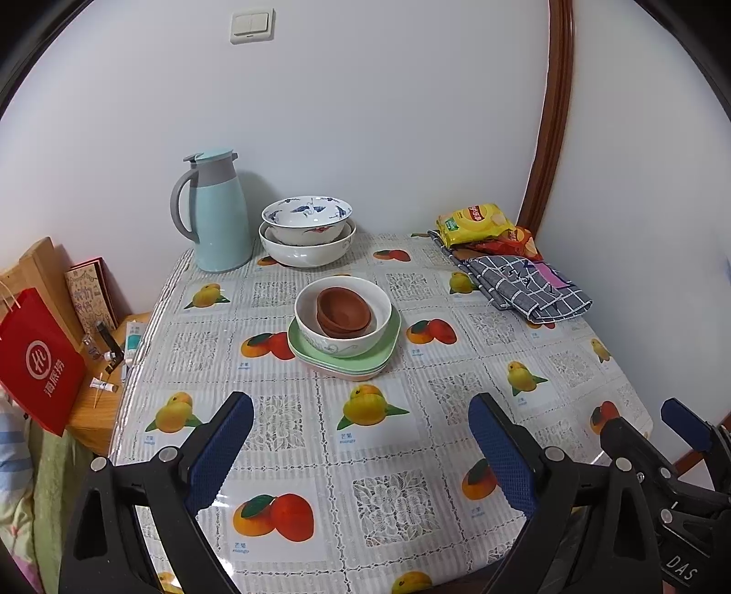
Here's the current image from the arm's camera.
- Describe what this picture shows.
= A robot gripper reaches toward a table with a fruit-patterned tablecloth that holds stacked bowls, a light-blue jug, snack bags and a folded checked cloth, with a red bag off to the left.
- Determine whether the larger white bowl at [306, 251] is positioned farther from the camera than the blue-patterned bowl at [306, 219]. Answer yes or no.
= no
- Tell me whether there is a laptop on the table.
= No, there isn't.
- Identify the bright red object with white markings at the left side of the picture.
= It is a red bag with a white logo and lettering.
